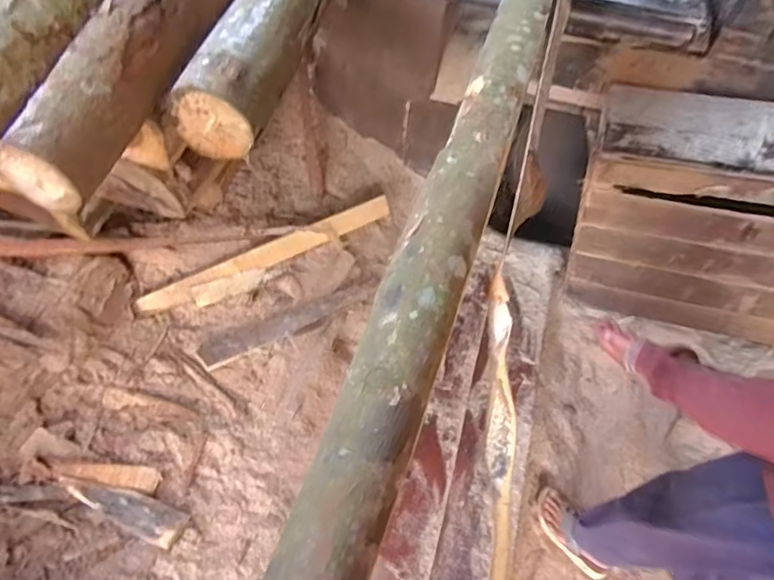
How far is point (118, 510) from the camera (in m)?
1.25
